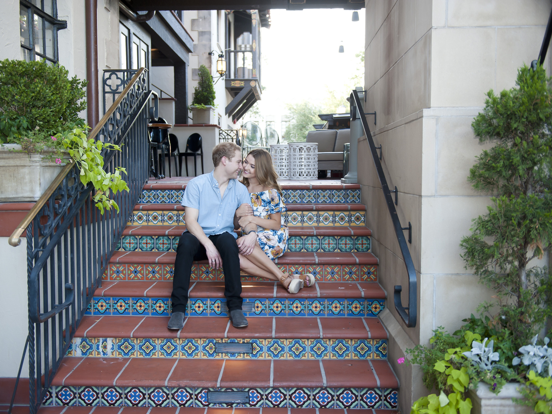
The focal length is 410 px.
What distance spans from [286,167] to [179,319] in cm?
363

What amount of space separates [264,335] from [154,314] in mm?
785

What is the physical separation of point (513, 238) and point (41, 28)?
3639 millimetres

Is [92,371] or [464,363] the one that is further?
[92,371]

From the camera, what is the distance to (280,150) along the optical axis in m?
5.73

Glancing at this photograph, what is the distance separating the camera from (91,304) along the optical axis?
270 centimetres

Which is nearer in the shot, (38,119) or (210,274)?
(38,119)

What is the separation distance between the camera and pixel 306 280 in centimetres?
277

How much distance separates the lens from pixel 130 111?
329cm

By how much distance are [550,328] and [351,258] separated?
1.36 meters

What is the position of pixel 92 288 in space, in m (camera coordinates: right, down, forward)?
(-1.20, 0.53, 2.68)

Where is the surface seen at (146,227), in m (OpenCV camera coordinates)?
(-1.05, 0.17, 3.35)

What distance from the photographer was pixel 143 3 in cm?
492

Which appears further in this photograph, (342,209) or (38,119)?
(342,209)

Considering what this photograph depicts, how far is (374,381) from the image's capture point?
2.20m

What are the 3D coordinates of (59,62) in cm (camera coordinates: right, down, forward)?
(-187, -125, 355)

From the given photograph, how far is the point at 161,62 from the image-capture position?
921cm

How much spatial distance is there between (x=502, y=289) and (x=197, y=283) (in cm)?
186

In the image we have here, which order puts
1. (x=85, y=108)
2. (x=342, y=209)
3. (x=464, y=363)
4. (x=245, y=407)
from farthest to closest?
(x=342, y=209) > (x=85, y=108) > (x=245, y=407) > (x=464, y=363)

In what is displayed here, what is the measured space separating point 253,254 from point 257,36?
14.1 m

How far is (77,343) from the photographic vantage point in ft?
8.03

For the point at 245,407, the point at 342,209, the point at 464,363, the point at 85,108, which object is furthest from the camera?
the point at 342,209

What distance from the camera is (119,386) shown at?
219cm
